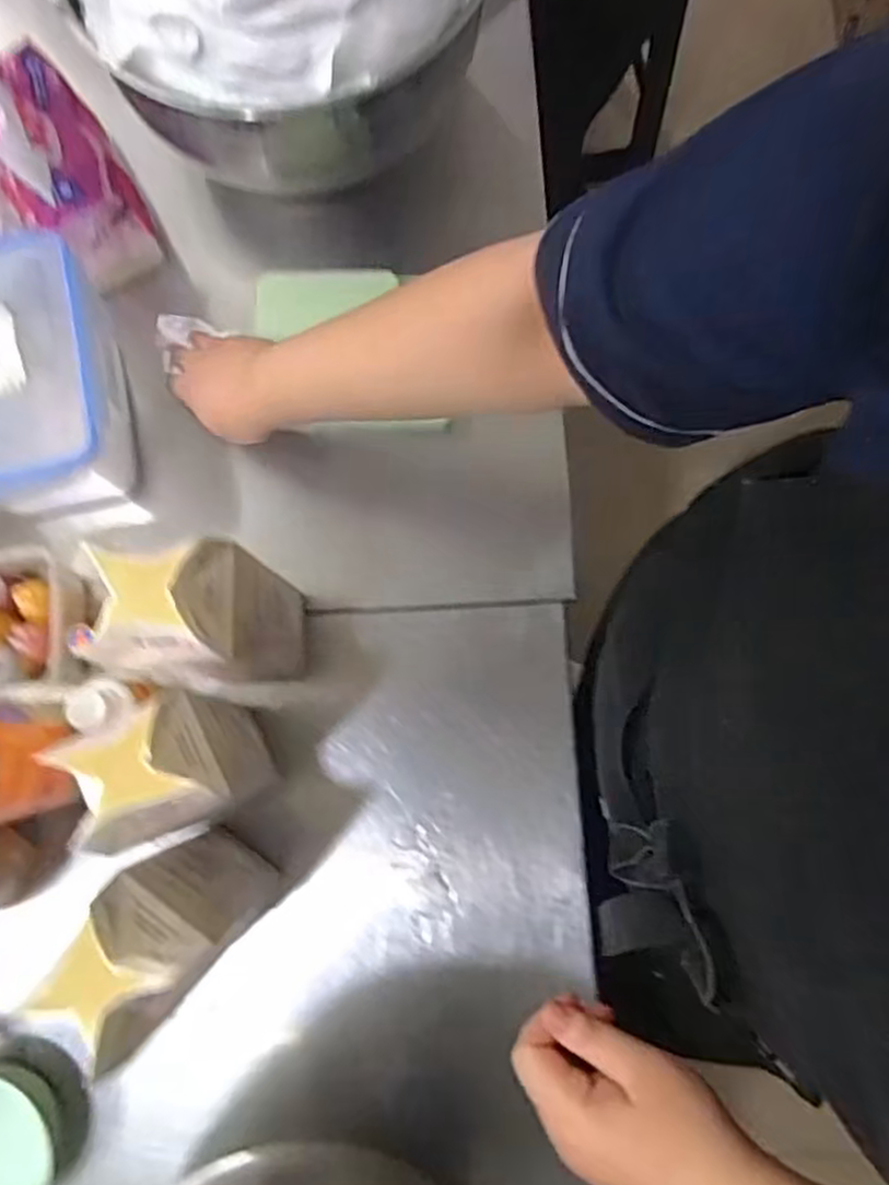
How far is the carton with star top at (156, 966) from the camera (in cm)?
47.5
